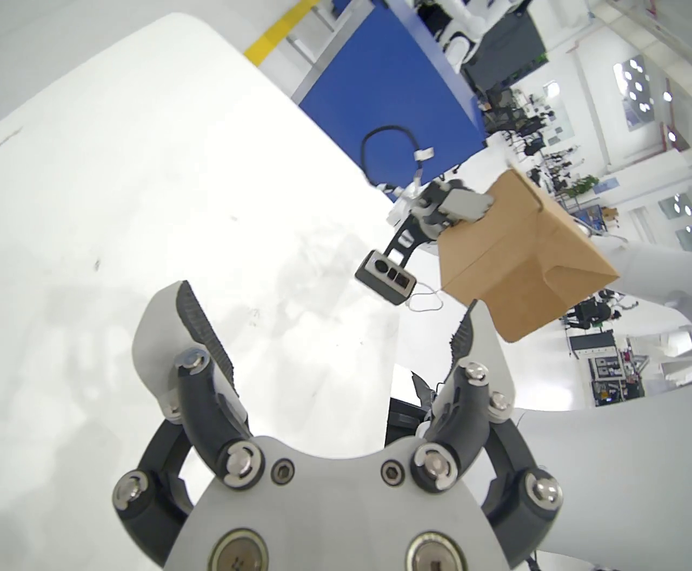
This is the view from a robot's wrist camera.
Seen from the camera, point 377,243 lies at a depth of 21.6in.
In this image, point 82,167 is behind point 213,361 by roughly 6.4in.
The picture puts point 315,141 at a depth of 19.5in.
